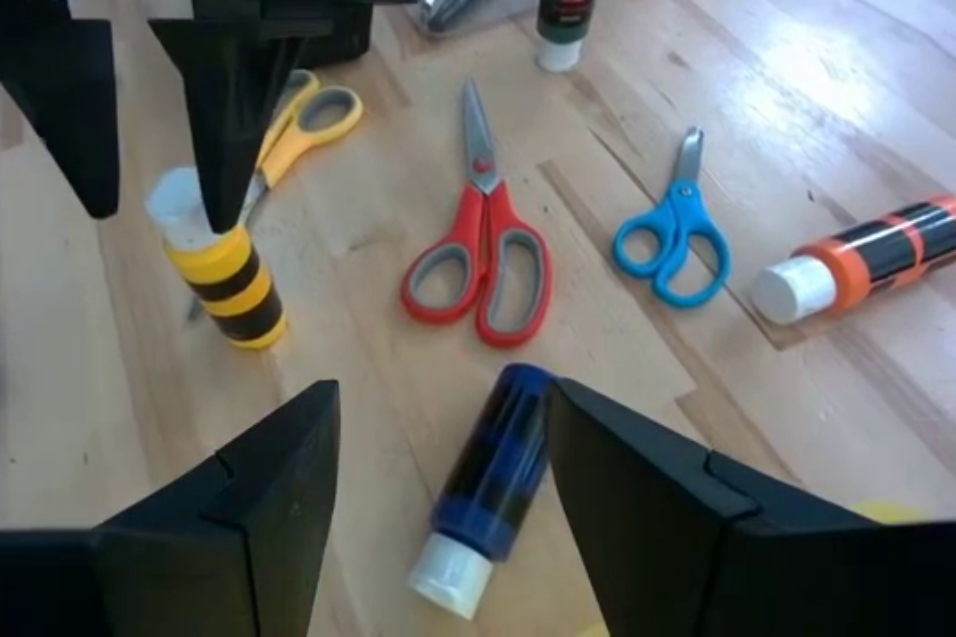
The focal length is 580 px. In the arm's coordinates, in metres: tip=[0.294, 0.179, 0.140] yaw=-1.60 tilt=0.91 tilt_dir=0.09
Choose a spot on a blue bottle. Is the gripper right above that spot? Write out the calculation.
Blue bottle: pixel (484, 461)
Spot straight below the gripper: (481, 532)
Error right in the picture ≈ 0.003 m
Error up in the picture ≈ 0.027 m
Picture right, in the arm's axes = (cos(yaw), sin(yaw)) = (cos(-1.60), sin(-1.60)) = (-0.029, -1.000)
Picture up, in the arm's axes = (-sin(yaw), cos(yaw)) = (1.000, -0.029)
Move = error right · picture right + error up · picture up = 0.003 · (-0.029, -1.000) + 0.027 · (1.000, -0.029) = (0.027, -0.004) m
New position = tip + move = (0.294, 0.179) + (0.027, -0.004) = (0.321, 0.175) m
Length of the move = √(0.027² + (-0.004)²) = 0.027 m
Lined up (within 0.02 m)? 0.027 ≥ 0.02, so no
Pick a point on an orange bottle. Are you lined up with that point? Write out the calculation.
Orange bottle: pixel (867, 254)
Spot straight below the gripper: (481, 532)
Error right in the picture ≈ 0.180 m
Error up in the picture ≈ 0.115 m
Picture right, in the arm's axes = (cos(yaw), sin(yaw)) = (cos(-1.60), sin(-1.60)) = (-0.029, -1.000)
Picture up, in the arm's axes = (-sin(yaw), cos(yaw)) = (1.000, -0.029)
Move = error right · picture right + error up · picture up = 0.180 · (-0.029, -1.000) + 0.115 · (1.000, -0.029) = (0.110, -0.183) m
New position = tip + move = (0.294, 0.179) + (0.110, -0.183) = (0.404, -0.004) m
Length of the move = √(0.110² + (-0.183)²) = 0.214 m
Lined up (within 0.02 m)? 0.214 ≥ 0.02, so no
